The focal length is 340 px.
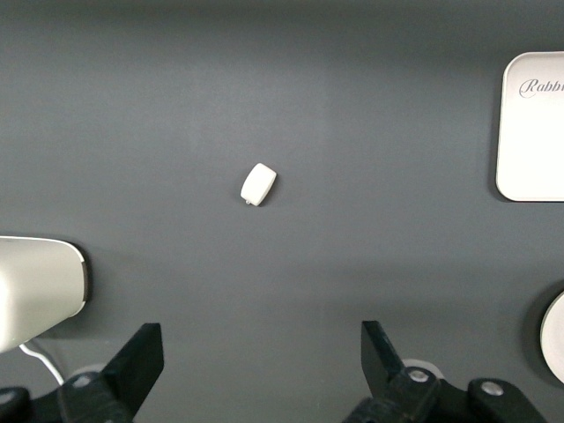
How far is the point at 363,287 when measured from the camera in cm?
56.7

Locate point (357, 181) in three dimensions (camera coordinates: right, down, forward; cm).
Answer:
(11.7, -5.5, 54.9)

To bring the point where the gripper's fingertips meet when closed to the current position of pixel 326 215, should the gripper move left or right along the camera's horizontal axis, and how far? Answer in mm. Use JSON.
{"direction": "right", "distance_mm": 78}

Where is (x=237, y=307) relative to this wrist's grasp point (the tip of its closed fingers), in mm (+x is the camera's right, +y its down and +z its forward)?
(-70, 96, 420)

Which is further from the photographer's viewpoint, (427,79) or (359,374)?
(359,374)

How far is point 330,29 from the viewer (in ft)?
1.723

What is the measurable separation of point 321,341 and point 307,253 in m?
0.155

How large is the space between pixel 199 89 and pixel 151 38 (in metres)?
0.112

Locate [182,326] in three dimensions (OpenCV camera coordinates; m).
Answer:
(-0.178, 0.194, 0.594)

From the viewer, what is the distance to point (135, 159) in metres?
0.565

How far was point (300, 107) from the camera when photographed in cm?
54.1

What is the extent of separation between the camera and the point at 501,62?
51.7 centimetres

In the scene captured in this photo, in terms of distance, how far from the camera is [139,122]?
1.829 feet

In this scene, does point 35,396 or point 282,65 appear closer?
point 282,65

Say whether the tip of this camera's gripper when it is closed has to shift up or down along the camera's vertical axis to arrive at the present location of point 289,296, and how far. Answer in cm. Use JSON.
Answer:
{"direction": "down", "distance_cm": 7.5}

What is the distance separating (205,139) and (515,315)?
58.4 cm

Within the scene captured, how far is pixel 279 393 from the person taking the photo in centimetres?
59.7

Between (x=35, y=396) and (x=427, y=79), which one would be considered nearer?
(x=427, y=79)

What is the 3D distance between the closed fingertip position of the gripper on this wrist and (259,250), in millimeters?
408

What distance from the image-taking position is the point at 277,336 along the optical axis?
0.586 m

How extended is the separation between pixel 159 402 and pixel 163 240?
0.979ft

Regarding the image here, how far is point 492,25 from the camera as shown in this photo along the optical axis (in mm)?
512

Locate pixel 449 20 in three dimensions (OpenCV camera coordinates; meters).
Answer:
(0.251, -0.296, 0.514)

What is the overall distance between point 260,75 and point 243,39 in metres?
0.062

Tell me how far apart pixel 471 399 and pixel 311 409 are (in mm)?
578
